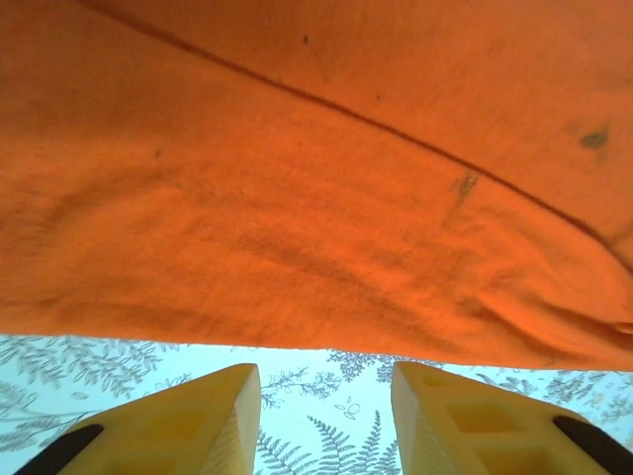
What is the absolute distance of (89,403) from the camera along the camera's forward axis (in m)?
0.167

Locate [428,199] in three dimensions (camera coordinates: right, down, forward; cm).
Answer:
(5.3, -1.9, 18.8)

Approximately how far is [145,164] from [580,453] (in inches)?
5.74

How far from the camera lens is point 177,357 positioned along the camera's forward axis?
0.570ft

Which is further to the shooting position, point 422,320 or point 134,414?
point 422,320

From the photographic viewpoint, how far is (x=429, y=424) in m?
0.064

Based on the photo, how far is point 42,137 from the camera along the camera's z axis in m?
0.129

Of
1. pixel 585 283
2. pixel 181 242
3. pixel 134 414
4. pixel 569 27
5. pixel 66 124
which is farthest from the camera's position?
pixel 585 283

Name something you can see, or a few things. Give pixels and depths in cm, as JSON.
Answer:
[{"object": "orange t-shirt", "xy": [297, 178], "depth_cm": 16.4}]

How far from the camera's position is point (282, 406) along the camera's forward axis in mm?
203

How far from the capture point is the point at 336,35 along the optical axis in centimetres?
14.9

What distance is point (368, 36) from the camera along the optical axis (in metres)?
0.153

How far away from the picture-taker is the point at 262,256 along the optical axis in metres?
0.170

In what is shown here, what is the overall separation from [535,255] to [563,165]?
53 millimetres

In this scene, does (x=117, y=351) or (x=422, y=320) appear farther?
(x=422, y=320)

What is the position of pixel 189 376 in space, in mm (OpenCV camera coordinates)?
(-61, 64, 179)

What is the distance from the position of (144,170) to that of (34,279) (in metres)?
0.059

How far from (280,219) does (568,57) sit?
0.532 feet
